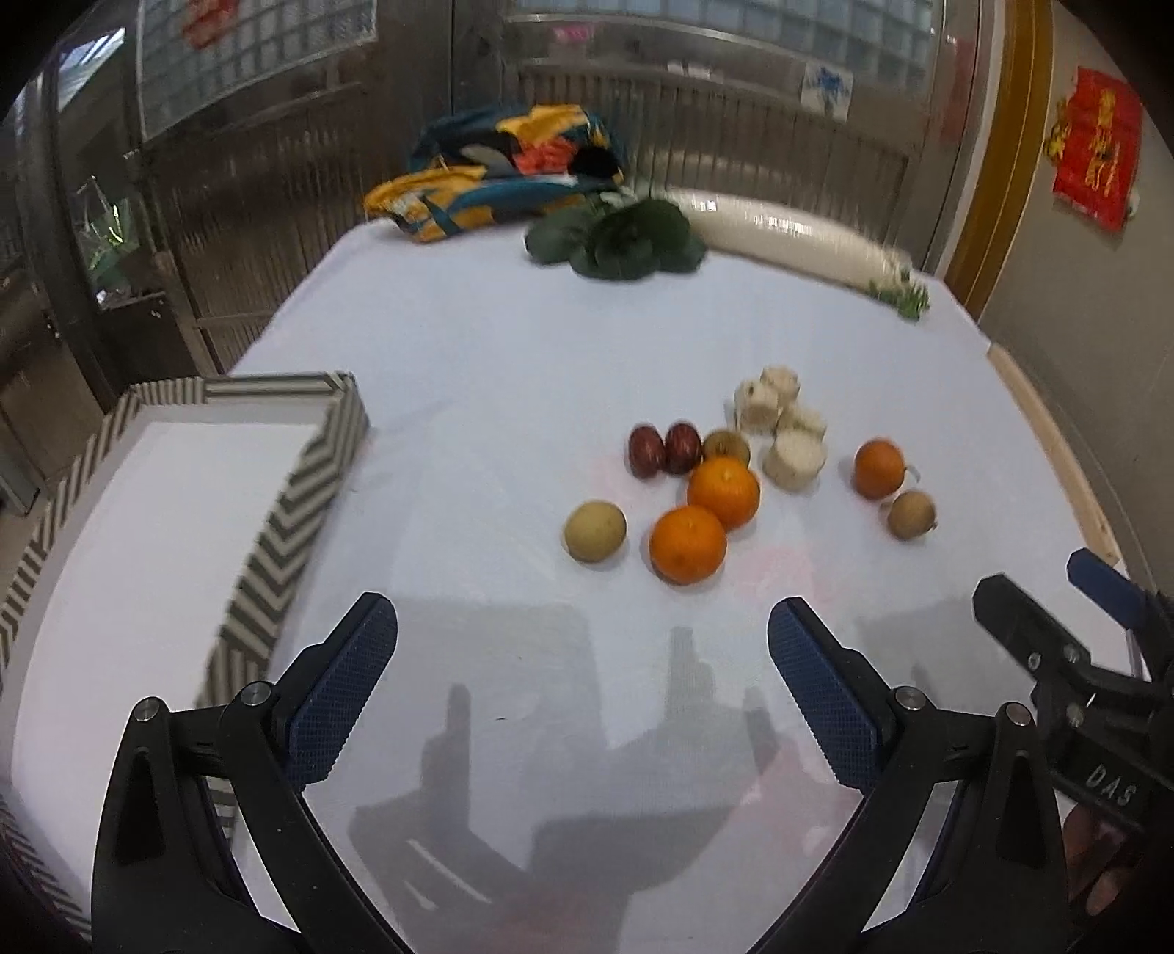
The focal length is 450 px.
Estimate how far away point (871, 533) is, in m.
0.205
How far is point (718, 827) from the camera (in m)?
0.119
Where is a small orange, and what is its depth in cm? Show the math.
Position in the image: (723, 485)
Opposite edges: (695, 468), (756, 511)
Span in the image = sqrt((756 - 695)**2 + (511 - 468)**2) = 75 px
True span ~ 3.3 cm
Distance from the camera = focal length * true span / span in the image = 450 * 3.3 / 75 = 19.8 cm
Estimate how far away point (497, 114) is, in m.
0.451
